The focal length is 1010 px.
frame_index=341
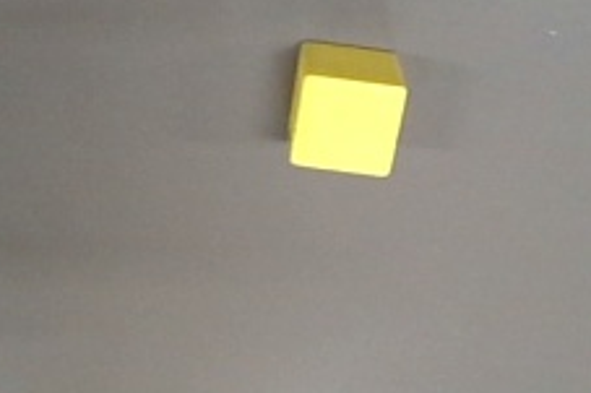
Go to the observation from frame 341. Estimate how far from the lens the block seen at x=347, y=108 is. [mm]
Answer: 487 mm.
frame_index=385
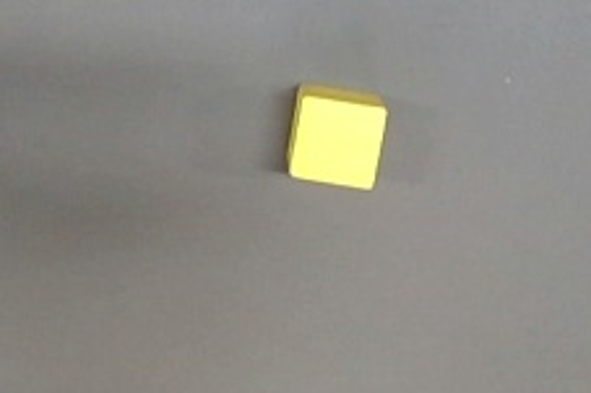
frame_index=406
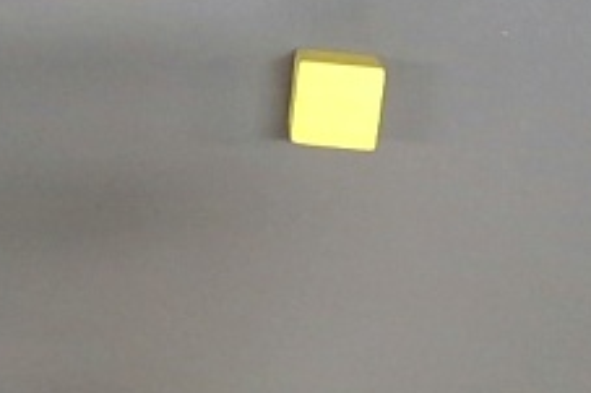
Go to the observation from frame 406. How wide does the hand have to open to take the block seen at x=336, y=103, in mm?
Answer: 57 mm.
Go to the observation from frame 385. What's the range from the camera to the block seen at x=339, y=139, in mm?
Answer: 586 mm.
